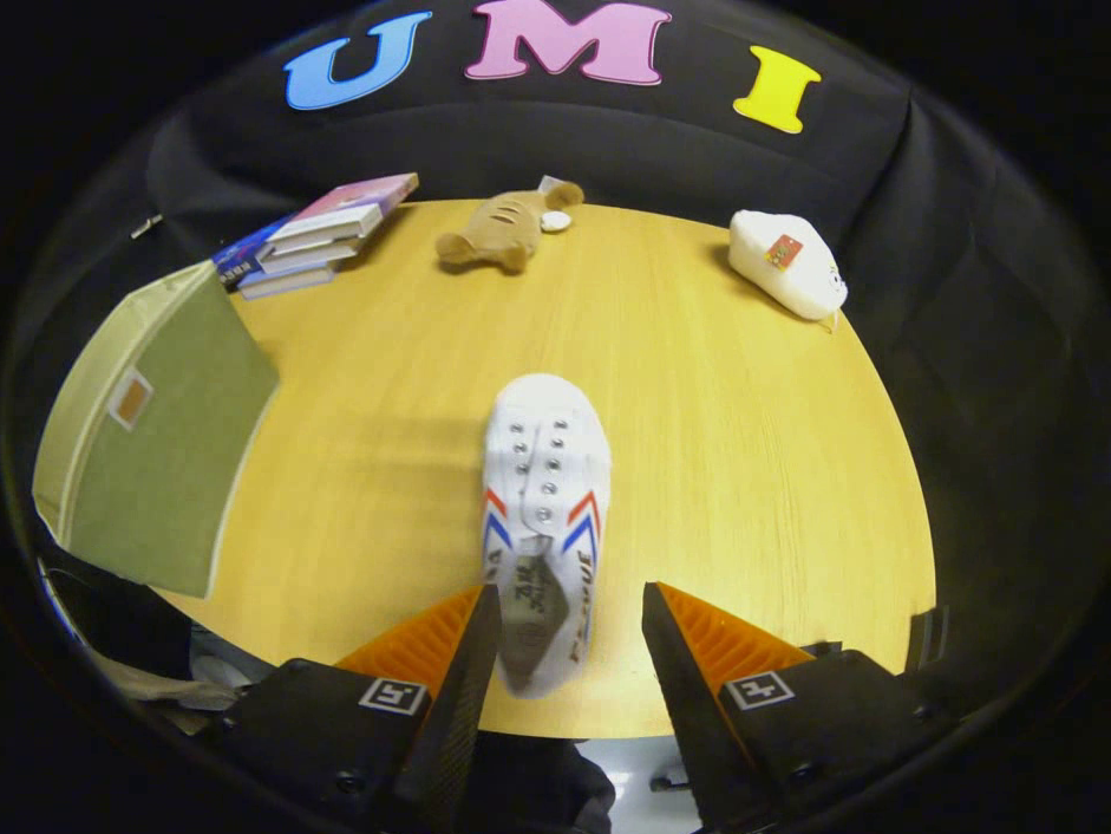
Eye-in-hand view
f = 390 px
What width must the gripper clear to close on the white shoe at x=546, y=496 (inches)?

2.7 in.

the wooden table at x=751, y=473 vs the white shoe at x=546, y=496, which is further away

The wooden table.

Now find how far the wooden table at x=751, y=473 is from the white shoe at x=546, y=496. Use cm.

17.5 cm.

